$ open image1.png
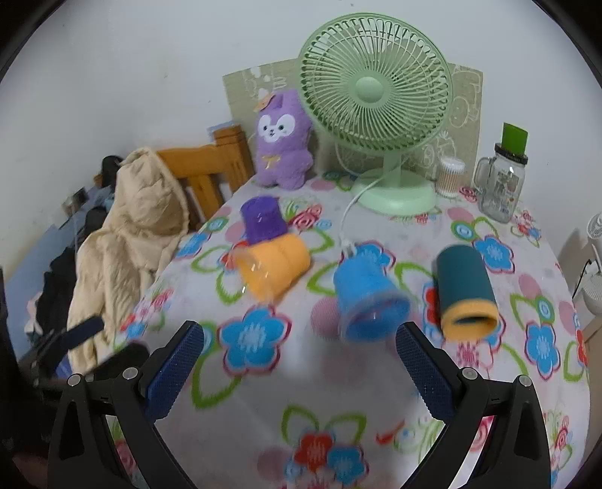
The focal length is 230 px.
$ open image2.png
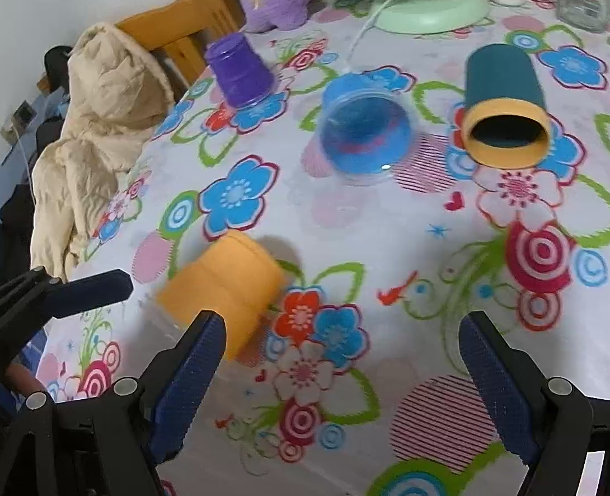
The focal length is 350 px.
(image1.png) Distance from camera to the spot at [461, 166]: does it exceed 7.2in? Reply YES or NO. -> YES.
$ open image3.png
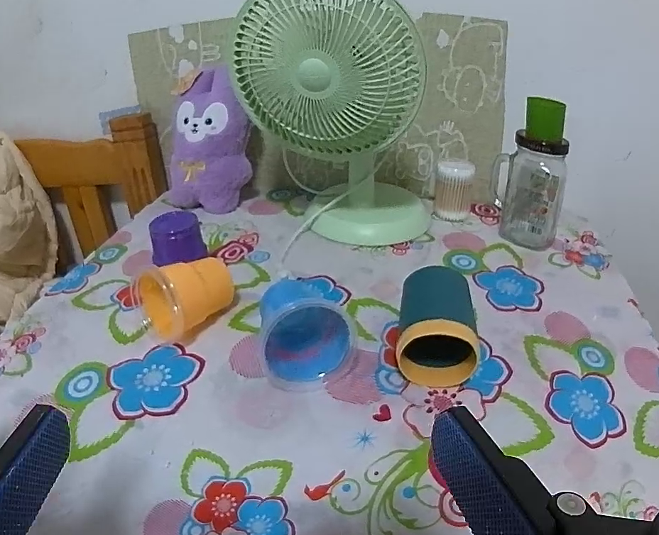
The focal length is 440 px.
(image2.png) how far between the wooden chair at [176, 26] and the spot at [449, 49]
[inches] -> ~23.0in.
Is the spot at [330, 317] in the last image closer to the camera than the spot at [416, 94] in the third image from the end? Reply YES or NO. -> NO.
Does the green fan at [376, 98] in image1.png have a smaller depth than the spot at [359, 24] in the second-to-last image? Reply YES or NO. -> YES.
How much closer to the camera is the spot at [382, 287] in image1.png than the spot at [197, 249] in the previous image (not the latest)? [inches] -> 4.5in.
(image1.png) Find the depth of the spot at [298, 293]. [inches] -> ~11.2in.
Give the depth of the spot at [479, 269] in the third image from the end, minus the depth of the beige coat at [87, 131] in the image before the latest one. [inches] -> -18.2in.
